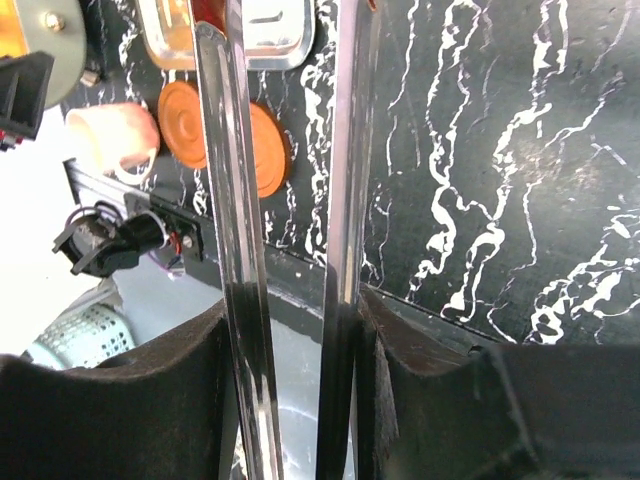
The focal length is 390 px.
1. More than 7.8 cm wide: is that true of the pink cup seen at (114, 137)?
Yes
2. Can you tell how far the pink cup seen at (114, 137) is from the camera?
From where the picture was taken, the pink cup seen at (114, 137) is about 49.8 cm away.
